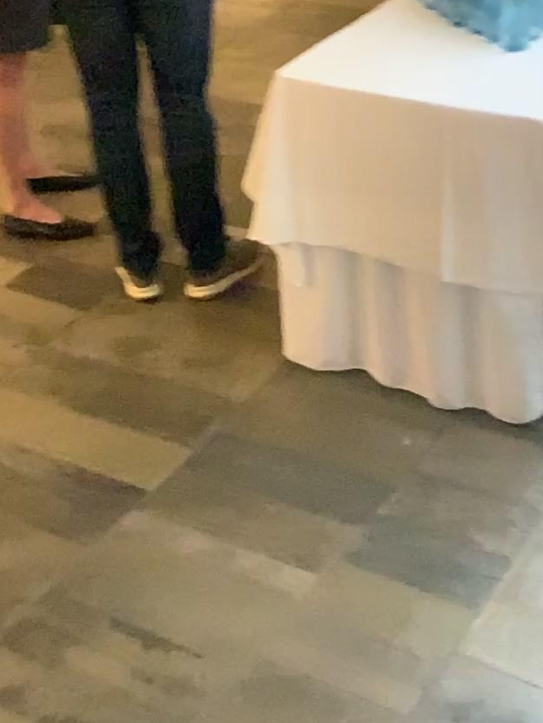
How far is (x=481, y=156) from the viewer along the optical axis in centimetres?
265

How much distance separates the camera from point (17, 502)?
2945 mm

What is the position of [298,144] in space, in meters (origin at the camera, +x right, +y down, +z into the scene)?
(0.06, -0.45, 2.85)

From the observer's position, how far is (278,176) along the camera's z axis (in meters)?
2.91

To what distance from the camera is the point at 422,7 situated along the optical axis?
300 cm

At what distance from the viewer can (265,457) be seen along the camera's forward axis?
2.99m

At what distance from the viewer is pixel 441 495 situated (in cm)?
283

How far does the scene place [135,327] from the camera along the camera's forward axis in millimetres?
3481

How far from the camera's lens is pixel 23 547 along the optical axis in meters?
2.82

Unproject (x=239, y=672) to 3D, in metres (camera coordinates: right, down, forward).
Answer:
(-0.06, 0.55, 2.48)

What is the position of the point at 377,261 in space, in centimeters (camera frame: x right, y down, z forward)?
(22, -21, 292)

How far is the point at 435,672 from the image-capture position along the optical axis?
244cm
